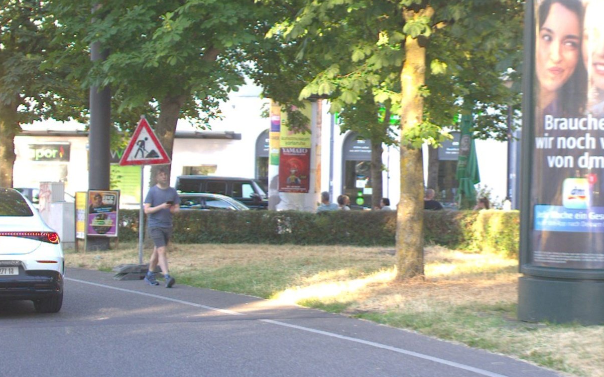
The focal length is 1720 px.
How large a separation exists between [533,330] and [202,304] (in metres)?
6.01

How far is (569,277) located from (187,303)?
618cm

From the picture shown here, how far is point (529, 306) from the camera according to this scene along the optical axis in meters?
18.8

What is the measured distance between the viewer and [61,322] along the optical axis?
62.3ft

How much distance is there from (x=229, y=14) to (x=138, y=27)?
5.61ft

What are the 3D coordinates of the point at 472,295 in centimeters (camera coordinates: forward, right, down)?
(2095, 208, 130)

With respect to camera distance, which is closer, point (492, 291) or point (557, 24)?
point (557, 24)

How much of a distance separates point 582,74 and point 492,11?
3.64 metres

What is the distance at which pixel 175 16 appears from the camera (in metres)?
30.6

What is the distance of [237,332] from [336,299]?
3.45 m

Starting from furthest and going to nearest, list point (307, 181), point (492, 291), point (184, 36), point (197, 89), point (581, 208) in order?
point (307, 181), point (197, 89), point (184, 36), point (492, 291), point (581, 208)

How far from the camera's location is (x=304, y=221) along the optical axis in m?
36.6

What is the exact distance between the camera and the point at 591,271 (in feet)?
54.8

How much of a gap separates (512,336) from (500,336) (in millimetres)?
149

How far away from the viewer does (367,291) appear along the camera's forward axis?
71.2 ft

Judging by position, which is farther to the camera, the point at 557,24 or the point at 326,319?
the point at 326,319

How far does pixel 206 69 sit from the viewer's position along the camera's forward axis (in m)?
29.1

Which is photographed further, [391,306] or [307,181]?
[307,181]

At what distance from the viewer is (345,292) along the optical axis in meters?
21.8

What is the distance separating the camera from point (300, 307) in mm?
20797

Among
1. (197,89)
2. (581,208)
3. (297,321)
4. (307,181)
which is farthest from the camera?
(307,181)

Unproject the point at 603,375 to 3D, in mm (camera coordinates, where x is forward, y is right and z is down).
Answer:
(13080, 2305, 1425)

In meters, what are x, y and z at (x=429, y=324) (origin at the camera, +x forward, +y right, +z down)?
(17.63, 1.31, 1.38)
